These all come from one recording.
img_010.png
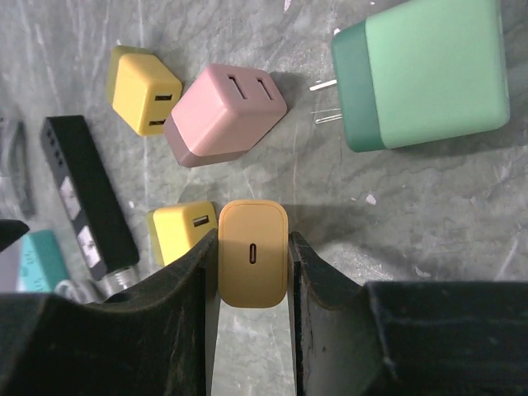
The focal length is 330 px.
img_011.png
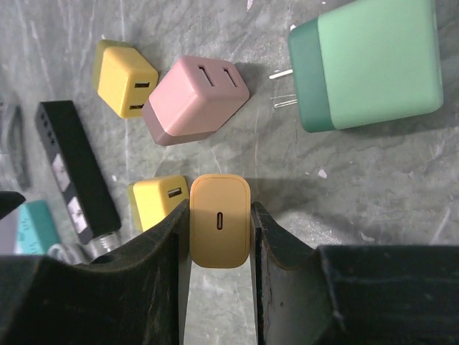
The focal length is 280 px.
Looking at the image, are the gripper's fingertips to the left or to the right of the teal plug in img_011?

left

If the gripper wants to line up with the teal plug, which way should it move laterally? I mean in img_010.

right

